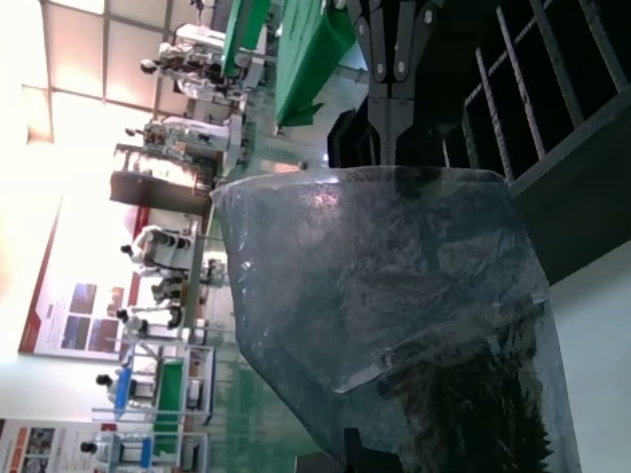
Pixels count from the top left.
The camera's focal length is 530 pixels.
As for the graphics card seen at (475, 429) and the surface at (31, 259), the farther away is the surface at (31, 259).
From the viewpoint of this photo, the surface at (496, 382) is 0.20 metres away.
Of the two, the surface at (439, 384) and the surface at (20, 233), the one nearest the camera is the surface at (439, 384).
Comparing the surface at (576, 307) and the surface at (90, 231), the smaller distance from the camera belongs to the surface at (576, 307).
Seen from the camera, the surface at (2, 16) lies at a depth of 6.81 metres.
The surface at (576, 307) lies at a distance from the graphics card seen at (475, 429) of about 0.31 metres.
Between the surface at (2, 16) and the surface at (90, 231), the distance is 3.06 metres.
